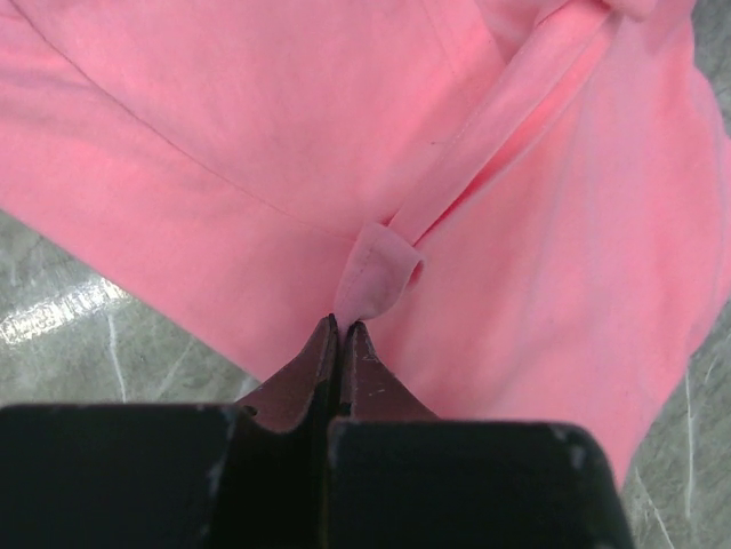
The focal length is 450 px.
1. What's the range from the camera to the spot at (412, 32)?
8.0 inches
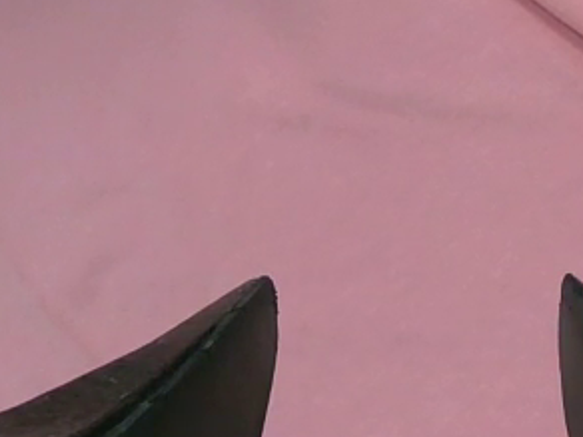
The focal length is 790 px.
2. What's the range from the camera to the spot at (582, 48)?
10.7 inches
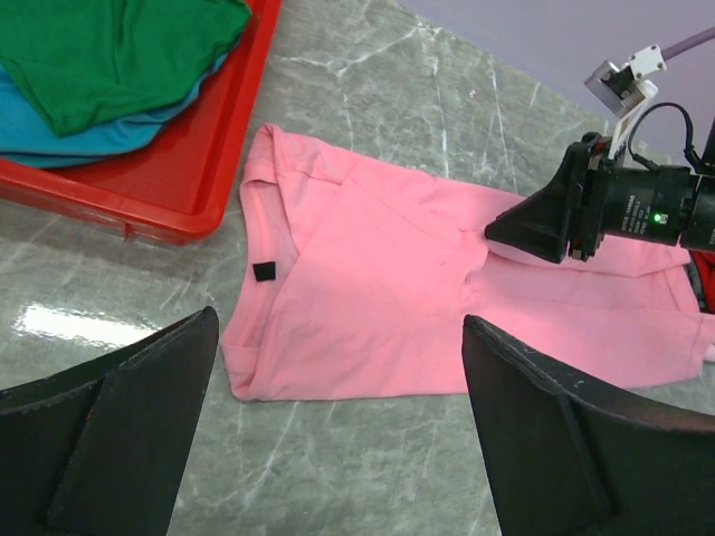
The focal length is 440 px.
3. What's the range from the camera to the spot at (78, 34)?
12.8 inches
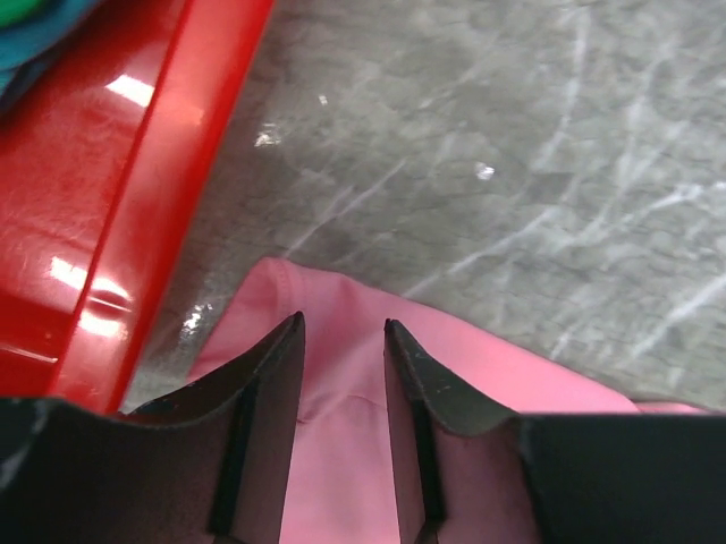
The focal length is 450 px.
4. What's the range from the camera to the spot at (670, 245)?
8.0 inches
